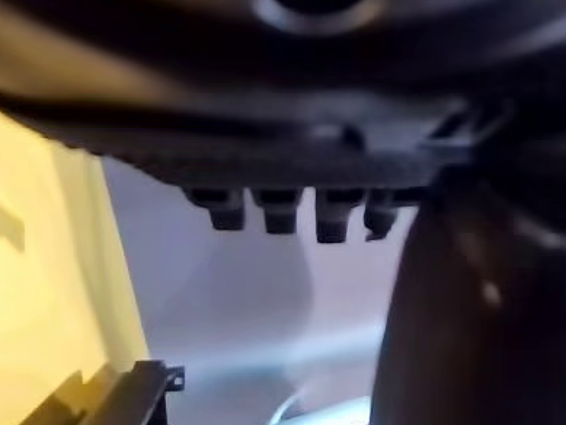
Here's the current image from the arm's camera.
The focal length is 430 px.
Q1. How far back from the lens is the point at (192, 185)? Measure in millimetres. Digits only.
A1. 81

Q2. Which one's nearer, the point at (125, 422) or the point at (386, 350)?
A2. point at (386, 350)

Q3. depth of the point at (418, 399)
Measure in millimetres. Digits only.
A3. 57

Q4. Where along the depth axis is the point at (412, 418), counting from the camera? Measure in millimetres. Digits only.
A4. 58

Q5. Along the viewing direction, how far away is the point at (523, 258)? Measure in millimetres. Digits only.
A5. 47

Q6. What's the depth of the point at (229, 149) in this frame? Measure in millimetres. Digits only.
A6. 64

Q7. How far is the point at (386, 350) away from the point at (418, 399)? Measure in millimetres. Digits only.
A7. 12

